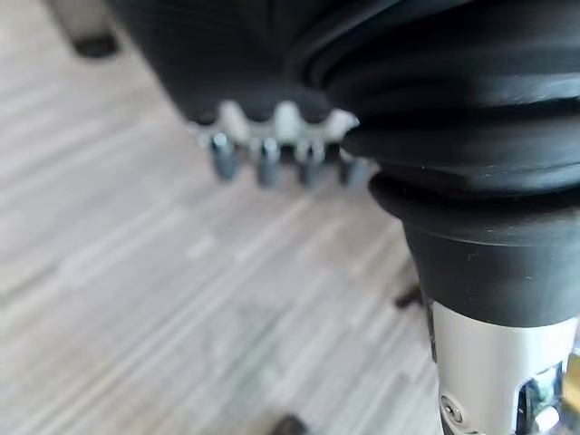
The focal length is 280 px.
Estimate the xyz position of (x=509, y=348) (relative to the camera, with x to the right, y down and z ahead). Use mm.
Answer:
(44, 24, 59)

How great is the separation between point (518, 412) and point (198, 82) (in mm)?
106

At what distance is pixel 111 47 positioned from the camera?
0.917 meters

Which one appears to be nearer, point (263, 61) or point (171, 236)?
point (263, 61)

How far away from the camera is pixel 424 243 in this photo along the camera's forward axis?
0.190 feet

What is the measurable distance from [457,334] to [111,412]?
636mm

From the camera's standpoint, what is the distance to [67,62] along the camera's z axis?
87.2cm

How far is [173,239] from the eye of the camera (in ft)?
2.145

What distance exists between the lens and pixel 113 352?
0.541 metres

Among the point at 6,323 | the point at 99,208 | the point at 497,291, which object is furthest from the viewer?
the point at 99,208

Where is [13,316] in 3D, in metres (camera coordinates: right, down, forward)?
(-0.553, 0.161, 0.548)

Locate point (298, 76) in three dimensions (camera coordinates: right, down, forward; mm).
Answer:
(0, -37, 67)

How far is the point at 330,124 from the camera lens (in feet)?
0.259

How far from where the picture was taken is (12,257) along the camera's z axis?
59.7cm

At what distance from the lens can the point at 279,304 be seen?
61.5cm

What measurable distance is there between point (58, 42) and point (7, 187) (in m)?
0.568

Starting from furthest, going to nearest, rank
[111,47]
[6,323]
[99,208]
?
[111,47] > [99,208] > [6,323]

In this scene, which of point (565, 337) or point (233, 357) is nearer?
point (565, 337)

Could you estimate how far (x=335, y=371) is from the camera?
57.1 centimetres

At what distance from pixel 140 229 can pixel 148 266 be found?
9.6cm

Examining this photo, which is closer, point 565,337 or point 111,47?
point 565,337

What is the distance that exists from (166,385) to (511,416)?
1.963 ft

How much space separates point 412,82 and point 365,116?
0.53 inches
